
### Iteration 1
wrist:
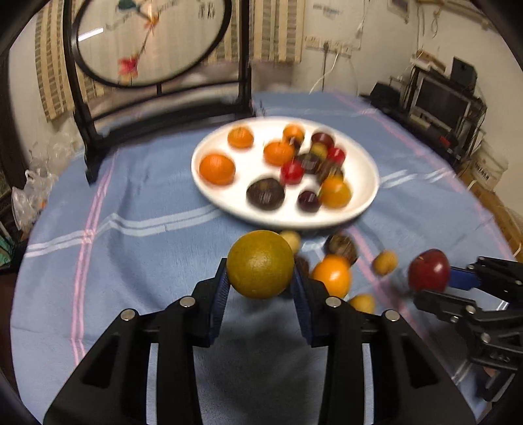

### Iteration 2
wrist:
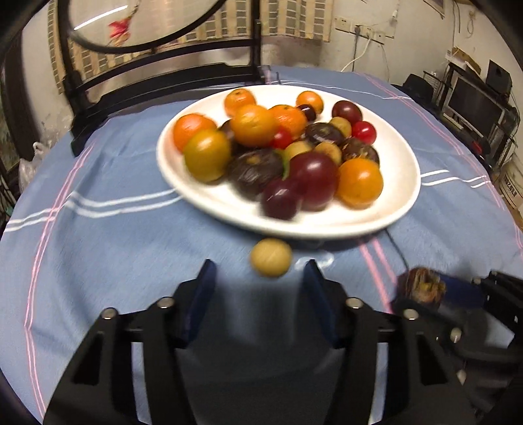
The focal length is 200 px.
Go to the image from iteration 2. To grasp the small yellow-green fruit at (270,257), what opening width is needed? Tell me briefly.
Close to 0.025 meters.
